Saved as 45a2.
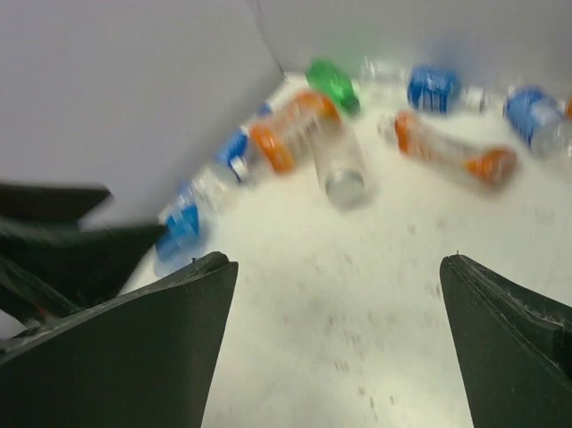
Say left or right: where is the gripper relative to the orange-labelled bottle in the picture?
Left

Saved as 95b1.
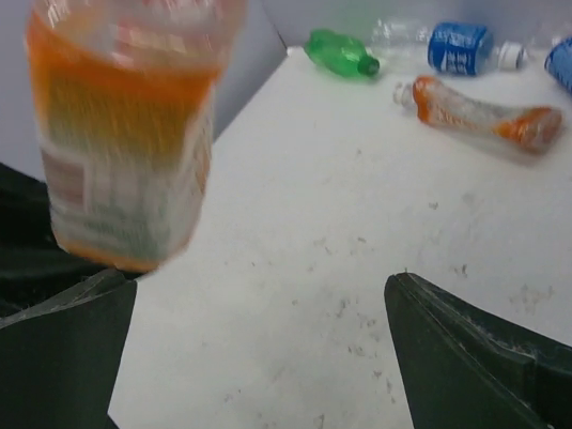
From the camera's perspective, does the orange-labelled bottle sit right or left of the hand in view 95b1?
Left

